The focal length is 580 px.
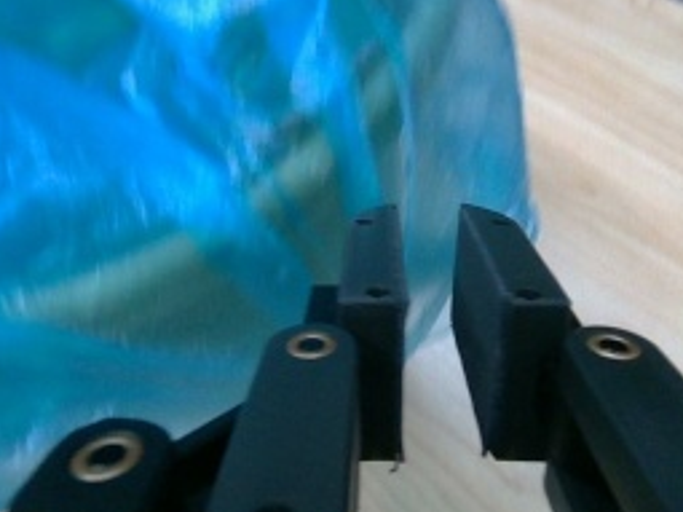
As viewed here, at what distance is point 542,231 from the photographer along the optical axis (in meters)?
0.318

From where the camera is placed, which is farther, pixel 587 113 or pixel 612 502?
pixel 587 113

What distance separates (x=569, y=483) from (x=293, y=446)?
0.037 meters

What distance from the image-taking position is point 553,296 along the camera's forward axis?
0.075 metres

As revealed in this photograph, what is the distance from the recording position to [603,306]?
0.957ft

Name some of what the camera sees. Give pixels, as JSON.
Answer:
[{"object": "bag", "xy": [135, 111]}]

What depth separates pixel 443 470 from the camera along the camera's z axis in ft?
0.852

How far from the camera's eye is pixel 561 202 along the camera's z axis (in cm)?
32.7

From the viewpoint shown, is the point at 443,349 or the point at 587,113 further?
the point at 587,113

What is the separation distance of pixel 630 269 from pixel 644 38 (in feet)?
0.620

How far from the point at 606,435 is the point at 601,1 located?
44.1 cm

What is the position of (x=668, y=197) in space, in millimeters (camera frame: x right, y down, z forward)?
(186, -33, 320)

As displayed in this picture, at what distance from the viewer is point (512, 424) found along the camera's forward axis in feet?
0.261

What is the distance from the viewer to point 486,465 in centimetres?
25.9

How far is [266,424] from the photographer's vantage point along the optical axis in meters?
0.059

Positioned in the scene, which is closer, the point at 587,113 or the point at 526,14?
the point at 587,113

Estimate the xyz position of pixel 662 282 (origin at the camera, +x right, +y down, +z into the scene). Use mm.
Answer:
(167, 14, 294)
